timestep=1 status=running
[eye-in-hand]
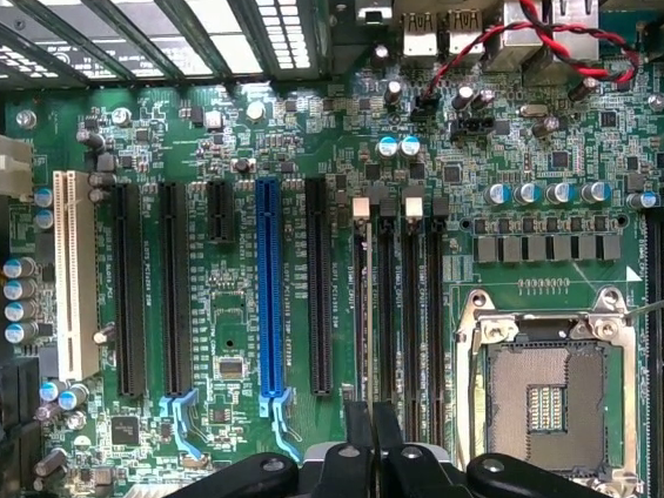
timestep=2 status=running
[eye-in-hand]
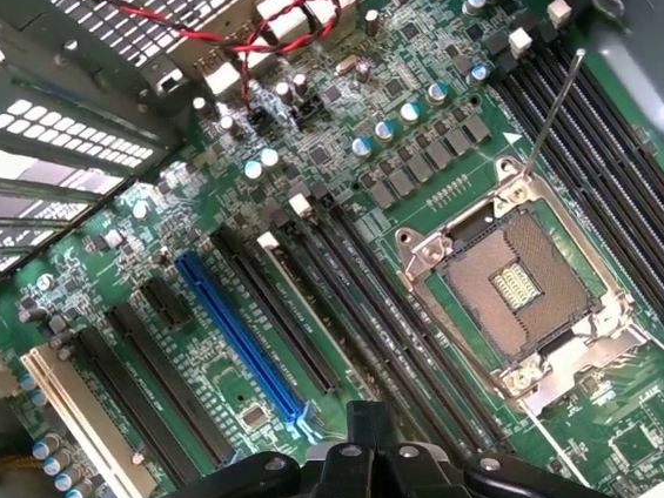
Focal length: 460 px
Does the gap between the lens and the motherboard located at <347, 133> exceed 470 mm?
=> No.
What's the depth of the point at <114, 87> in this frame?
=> 176 mm.
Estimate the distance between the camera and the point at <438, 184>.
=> 212 mm.
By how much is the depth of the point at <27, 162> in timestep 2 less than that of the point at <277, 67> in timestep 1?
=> 30 mm.
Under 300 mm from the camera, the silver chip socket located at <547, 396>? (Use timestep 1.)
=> Yes.
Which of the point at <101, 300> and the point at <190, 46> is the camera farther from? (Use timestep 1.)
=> The point at <101, 300>.
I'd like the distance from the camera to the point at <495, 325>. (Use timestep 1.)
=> 193 mm.
